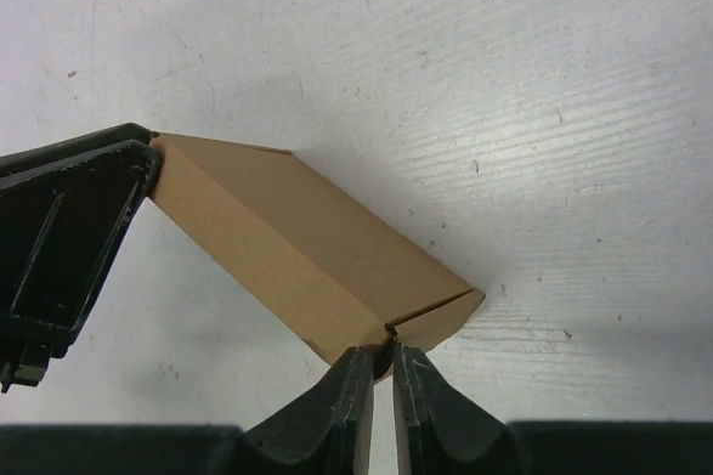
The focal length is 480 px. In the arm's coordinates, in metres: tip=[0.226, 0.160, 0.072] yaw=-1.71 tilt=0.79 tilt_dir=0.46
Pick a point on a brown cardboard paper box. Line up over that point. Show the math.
Brown cardboard paper box: at (341, 277)
Where the gripper would land: (404, 316)
Offset right in the image: about -0.015 m
Offset up in the image: about 0.015 m
Image right, in the arm's axes = (cos(yaw), sin(yaw)) = (cos(-1.71), sin(-1.71)) = (-0.139, -0.990)
Image up, in the arm's axes = (-sin(yaw), cos(yaw)) = (0.990, -0.139)
Move = offset right * image right + offset up * image up = -0.015 * (-0.139, -0.990) + 0.015 * (0.990, -0.139) = (0.017, 0.013) m
Target = tip + move = (0.226, 0.160) + (0.017, 0.013) = (0.243, 0.173) m
Length of the move = sqrt(0.017^2 + 0.013^2) = 0.021 m
Lined up before the move (within 0.02 m)? 0.021 >= 0.02, so no
